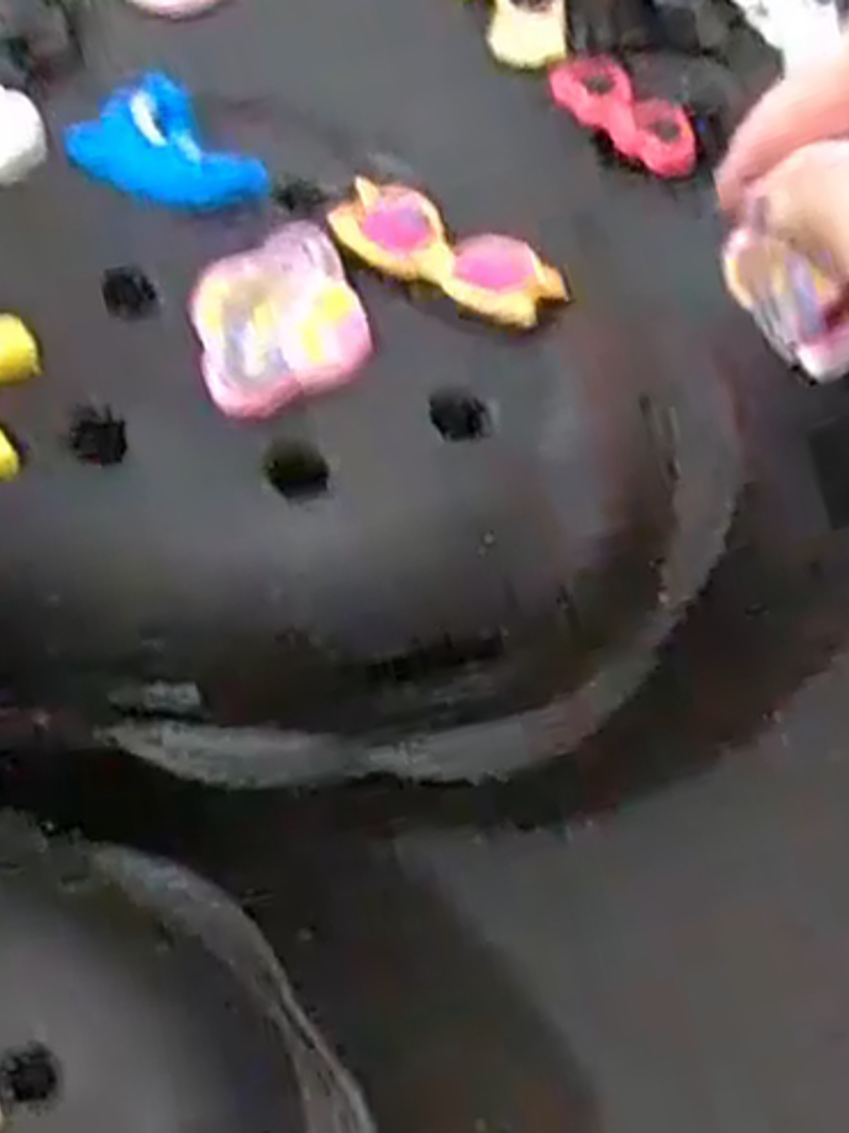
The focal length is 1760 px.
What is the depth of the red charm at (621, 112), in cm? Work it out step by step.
Edge pixels: (554, 66), (697, 164)
Physical size ~ 3.5 cm
Size in the image = sqrt((697 - 554)**2 + (164 - 66)**2) = 173 px
Distance = focal length * physical size / size in the image = 1760 * 3.5 / 173 = 35.6 cm
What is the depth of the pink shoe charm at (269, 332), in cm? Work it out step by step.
Edge pixels: (201, 369), (361, 300)
Physical size ~ 2.2 cm
Size in the image = sqrt((361 - 201)**2 + (369 - 300)**2) = 174 px
Distance = focal length * physical size / size in the image = 1760 * 2.2 / 174 = 22.3 cm
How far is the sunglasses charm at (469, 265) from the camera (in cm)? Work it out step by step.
Edge pixels: (338, 202), (555, 305)
Physical size ~ 3.1 cm
Size in the image = sqrt((555 - 338)**2 + (305 - 202)**2) = 240 px
Distance = focal length * physical size / size in the image = 1760 * 3.1 / 240 = 22.7 cm
